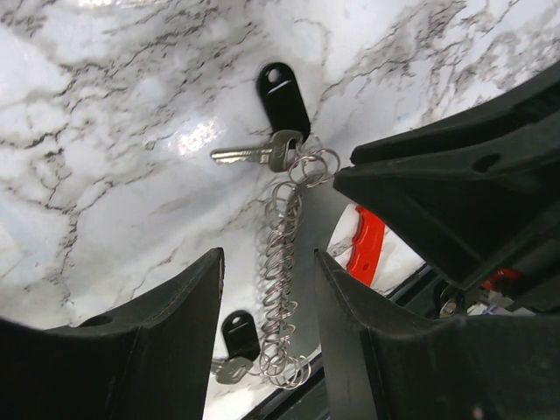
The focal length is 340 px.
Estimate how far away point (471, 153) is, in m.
0.124
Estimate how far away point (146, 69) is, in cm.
14.3
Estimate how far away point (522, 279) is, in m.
0.137
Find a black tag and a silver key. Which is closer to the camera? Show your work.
Black tag: at (276, 85), depth ≈ 17.4 cm
Silver key: at (230, 371), depth ≈ 23.3 cm
Depths: 17.4 < 23.3
Closer to the camera: black tag
